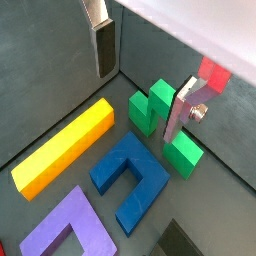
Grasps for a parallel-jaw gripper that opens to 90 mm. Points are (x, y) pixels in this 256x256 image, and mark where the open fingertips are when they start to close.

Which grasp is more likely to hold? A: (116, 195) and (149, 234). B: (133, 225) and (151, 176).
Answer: A

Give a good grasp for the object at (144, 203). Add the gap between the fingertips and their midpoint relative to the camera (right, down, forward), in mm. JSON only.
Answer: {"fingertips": [[128, 179], [159, 222]], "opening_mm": 74, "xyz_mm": [31, 92, 270]}

